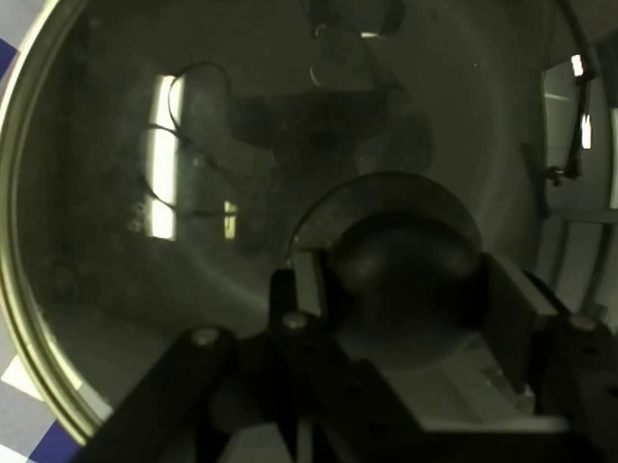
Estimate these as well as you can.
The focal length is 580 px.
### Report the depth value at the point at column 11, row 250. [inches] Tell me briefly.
About 7.5in from the camera.

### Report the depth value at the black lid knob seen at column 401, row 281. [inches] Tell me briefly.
About 5.9in from the camera.

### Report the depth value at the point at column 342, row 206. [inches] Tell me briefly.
About 6.5in from the camera.

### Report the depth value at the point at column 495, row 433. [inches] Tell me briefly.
About 3.8in from the camera.

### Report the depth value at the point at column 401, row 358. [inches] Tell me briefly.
About 6.2in from the camera.

